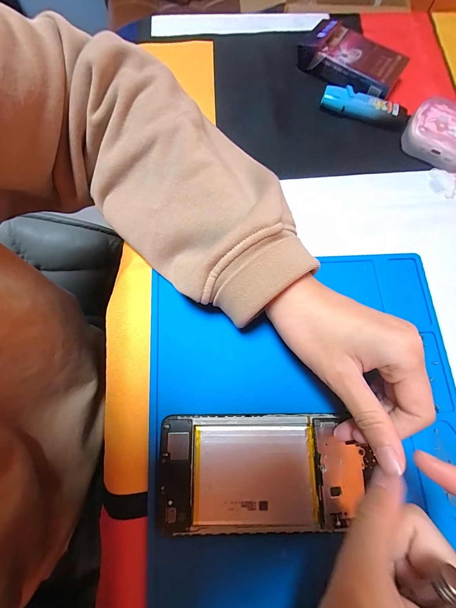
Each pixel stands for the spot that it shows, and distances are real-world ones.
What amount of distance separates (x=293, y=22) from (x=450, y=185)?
0.831 ft

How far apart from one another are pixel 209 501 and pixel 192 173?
0.220 meters

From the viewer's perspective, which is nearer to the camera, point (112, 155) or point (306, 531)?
point (306, 531)

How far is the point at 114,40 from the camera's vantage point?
199 millimetres

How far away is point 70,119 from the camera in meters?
0.200

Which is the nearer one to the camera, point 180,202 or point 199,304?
point 180,202

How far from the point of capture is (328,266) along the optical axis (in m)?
0.231

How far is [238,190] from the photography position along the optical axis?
0.196m

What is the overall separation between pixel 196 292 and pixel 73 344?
188 mm

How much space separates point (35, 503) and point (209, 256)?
321mm

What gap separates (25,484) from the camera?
0.884 feet

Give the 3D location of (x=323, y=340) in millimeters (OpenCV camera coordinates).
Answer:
(57, 22, 161)

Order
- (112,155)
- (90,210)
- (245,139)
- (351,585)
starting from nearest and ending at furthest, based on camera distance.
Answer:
(351,585), (112,155), (245,139), (90,210)

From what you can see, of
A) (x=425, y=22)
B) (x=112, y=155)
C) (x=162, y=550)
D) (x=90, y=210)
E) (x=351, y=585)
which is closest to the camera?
(x=351, y=585)

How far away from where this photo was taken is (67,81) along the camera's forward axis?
18.8 cm

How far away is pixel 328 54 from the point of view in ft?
0.891

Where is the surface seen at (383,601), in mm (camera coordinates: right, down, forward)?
(61, 117, 106)

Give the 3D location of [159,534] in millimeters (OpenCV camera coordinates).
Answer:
(-43, 146, 172)

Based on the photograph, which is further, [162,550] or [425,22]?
[425,22]

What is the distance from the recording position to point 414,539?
0.128m

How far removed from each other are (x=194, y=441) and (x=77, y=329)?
19.9 cm

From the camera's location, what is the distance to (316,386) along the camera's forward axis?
204 millimetres

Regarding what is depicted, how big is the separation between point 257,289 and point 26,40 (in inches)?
8.38
